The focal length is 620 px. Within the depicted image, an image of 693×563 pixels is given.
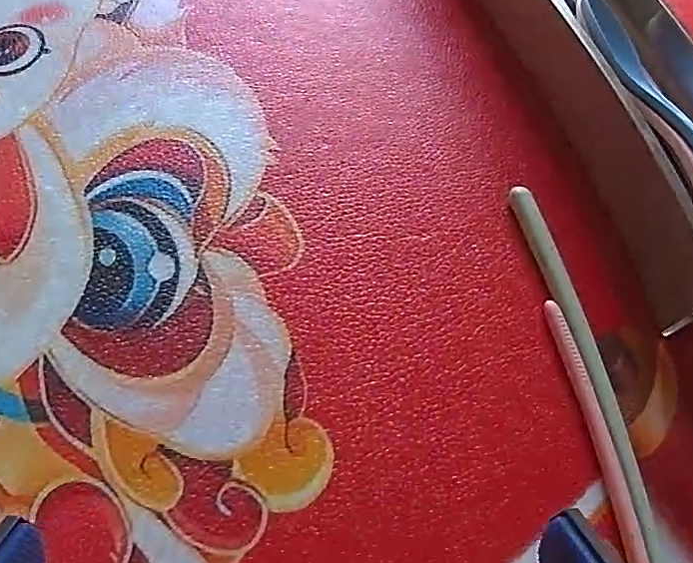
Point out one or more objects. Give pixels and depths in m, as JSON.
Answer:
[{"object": "utensil tray", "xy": [551, 8], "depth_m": 0.222}, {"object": "red mat", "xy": [371, 98], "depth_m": 0.220}]

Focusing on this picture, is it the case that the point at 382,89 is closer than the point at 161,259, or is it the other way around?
the point at 161,259

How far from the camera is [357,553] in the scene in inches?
5.69

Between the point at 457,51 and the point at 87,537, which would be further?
the point at 457,51

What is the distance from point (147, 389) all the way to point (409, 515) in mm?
76

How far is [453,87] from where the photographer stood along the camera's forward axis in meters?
0.236

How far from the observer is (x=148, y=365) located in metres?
0.153

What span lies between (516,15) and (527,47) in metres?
0.016

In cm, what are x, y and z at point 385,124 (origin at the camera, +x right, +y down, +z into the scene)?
(1.5, -5.6, 21.5)

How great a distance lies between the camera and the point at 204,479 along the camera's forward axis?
14.3 cm

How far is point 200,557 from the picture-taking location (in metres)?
0.134

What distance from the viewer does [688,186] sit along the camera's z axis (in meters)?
0.241

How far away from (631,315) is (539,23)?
0.124 m

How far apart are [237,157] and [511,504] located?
0.134 meters

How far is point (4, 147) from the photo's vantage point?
0.172 meters

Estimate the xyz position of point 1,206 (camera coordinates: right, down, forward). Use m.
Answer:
(-0.102, -0.025, 0.162)

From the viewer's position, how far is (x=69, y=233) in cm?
16.4

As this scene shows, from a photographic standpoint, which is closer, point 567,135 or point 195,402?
point 195,402
